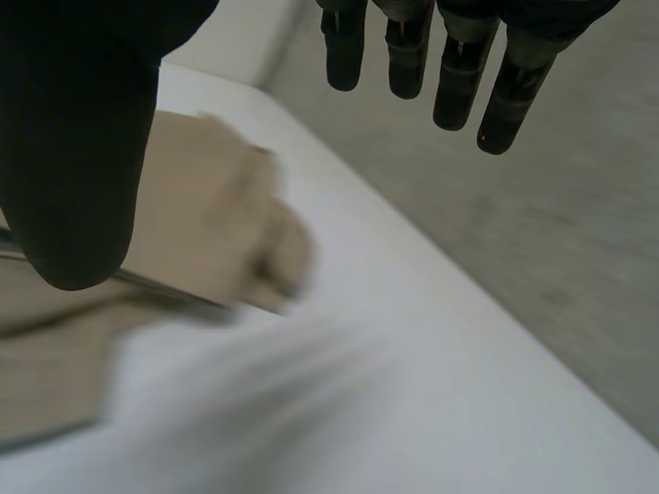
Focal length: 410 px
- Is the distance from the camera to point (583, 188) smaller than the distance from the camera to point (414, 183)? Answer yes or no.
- Yes.
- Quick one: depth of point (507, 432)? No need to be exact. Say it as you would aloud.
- Forty-six centimetres.
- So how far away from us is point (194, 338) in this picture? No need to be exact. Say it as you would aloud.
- Thirty-five centimetres.
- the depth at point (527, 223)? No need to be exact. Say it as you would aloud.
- Sixty-five centimetres.
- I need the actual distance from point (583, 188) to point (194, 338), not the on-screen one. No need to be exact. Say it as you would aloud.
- Fifty-eight centimetres.
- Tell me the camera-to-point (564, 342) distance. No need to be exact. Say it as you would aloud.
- Sixty-two centimetres.
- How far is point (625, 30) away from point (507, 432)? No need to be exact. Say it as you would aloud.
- Fifty-six centimetres.
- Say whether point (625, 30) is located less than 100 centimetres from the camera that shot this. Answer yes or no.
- Yes.
